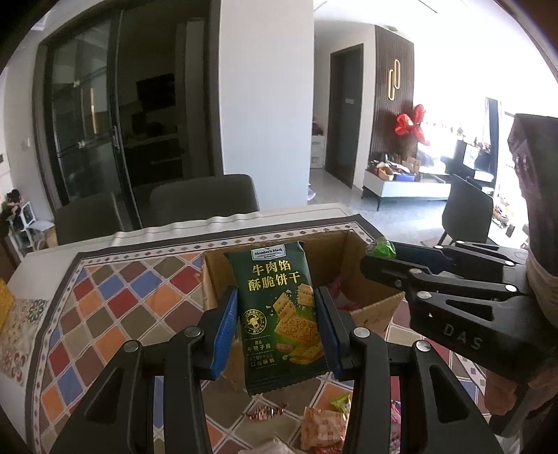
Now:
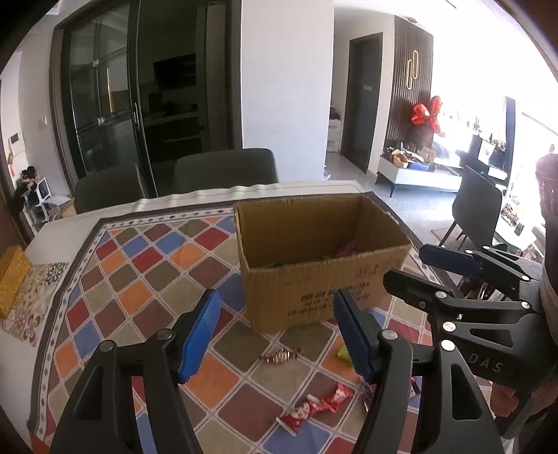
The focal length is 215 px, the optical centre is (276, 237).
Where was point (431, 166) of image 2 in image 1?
[417, 175]
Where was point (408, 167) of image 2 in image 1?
[394, 179]
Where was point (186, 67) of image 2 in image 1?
[169, 87]
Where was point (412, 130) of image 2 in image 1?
[396, 141]
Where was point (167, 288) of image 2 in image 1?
[143, 337]
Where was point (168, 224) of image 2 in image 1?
[143, 262]
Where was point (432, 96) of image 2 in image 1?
[415, 105]
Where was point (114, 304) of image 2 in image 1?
[92, 351]
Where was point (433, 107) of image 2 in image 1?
[416, 116]
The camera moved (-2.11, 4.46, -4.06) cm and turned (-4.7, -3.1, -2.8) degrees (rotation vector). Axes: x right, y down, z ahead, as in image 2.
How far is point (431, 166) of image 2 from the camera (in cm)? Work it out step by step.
Match in image 1: (417, 175)
Lens distortion: too large to triangulate
Estimated depth: about 209.5 cm
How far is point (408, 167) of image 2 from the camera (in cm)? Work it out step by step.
Match in image 1: (394, 179)
Lens distortion: too large to triangulate
Estimated depth: about 200.7 cm
